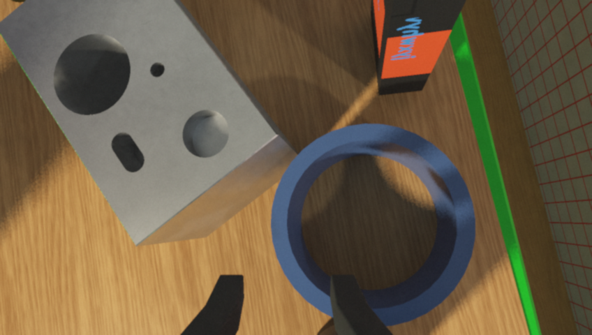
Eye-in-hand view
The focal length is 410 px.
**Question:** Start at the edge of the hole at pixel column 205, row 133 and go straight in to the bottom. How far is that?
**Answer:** 1 cm

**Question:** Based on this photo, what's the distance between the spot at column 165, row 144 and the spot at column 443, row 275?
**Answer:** 13 cm

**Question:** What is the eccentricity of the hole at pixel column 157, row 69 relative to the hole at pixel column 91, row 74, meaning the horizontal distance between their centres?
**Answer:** 3 cm

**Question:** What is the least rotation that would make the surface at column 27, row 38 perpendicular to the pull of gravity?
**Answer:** 0°

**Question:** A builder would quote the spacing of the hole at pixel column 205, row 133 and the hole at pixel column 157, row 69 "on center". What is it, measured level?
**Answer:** 4 cm

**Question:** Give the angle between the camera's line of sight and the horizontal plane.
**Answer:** 79°

